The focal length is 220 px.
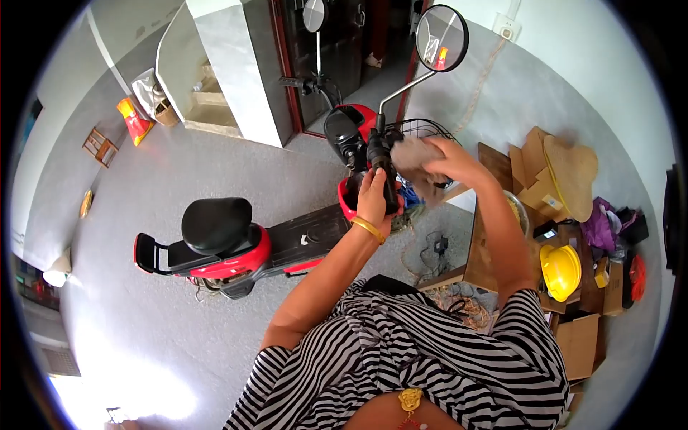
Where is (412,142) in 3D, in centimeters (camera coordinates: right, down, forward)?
(10.8, -12.4, 33.1)

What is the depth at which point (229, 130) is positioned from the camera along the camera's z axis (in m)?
1.501

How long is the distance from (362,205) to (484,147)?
0.913 m

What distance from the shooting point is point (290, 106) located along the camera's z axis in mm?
1375

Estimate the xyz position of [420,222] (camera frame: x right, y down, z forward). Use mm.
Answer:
(485, 24, 1376)

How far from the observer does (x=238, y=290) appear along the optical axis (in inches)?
37.54

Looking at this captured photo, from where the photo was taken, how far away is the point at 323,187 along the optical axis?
1.437 metres

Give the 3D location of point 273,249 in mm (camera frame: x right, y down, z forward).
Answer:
(-342, 144, 996)

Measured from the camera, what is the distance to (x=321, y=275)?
31.5 centimetres

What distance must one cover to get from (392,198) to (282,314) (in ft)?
0.824

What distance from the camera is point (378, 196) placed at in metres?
0.324

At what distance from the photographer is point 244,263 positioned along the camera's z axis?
34.14 inches

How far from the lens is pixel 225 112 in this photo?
133.1cm

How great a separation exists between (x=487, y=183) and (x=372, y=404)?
0.322 metres

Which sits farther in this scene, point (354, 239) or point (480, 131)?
point (480, 131)

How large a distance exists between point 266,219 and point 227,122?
34.23 inches

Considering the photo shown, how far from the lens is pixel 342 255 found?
0.315 m

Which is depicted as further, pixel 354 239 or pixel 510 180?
pixel 510 180

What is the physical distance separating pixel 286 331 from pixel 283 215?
115.1 cm

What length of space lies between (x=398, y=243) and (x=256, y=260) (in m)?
0.832
